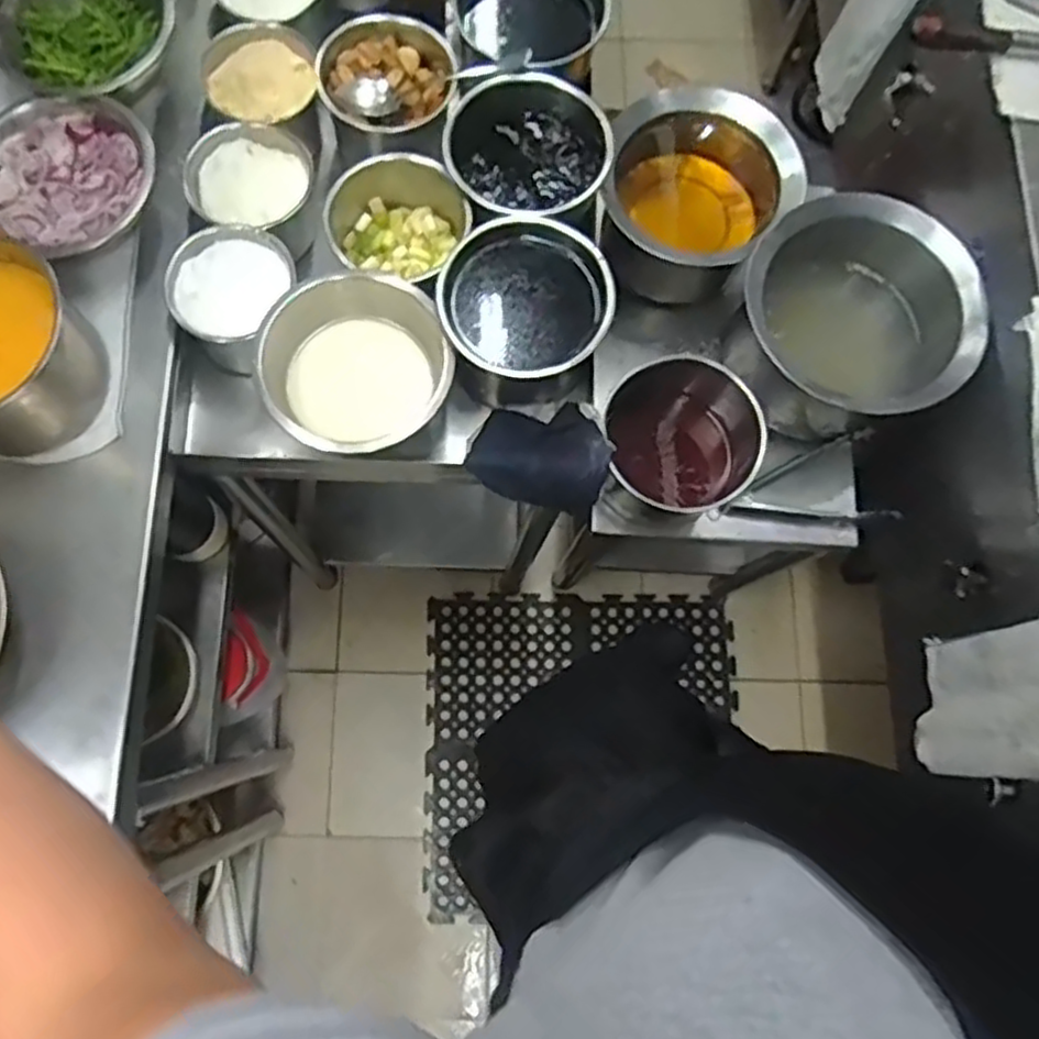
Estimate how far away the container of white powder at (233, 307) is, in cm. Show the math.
Edge pixels: (276, 237), (215, 364)
Real span ≈ 13.5 cm
Span in pixels = √((276 - 215)² + (364 - 237)²) = 141 px
Focal length ≈ 780 px
Depth = focal length × real span / span in pixels = 780 × 13.5 / 141 = 74.7 cm
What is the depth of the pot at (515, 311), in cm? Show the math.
Edge pixels: (525, 217), (525, 404)
Real span ≈ 17.9 cm
Span in pixels = 404 - 217 = 187 px
Depth = focal length × real span / span in pixels = 780 × 17.9 / 187 = 74.7 cm
